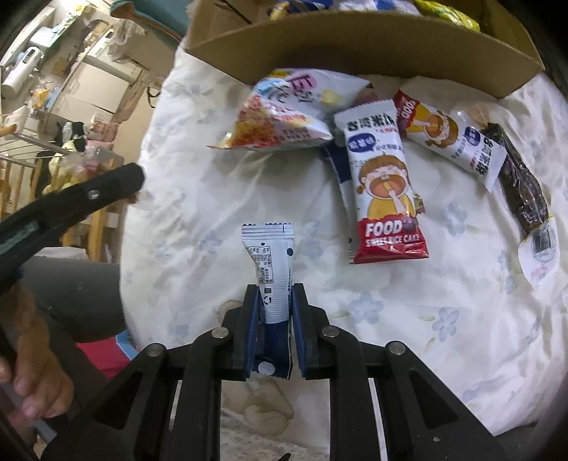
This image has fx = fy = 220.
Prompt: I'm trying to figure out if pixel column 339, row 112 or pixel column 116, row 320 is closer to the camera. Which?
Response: Pixel column 339, row 112

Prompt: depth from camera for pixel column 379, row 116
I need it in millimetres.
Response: 112 millimeters

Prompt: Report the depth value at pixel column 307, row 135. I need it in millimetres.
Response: 108 millimeters

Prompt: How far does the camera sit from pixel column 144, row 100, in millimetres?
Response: 1391 millimeters

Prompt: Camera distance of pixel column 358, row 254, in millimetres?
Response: 117 millimeters

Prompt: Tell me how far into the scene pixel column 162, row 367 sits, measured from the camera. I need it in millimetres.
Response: 59 millimeters

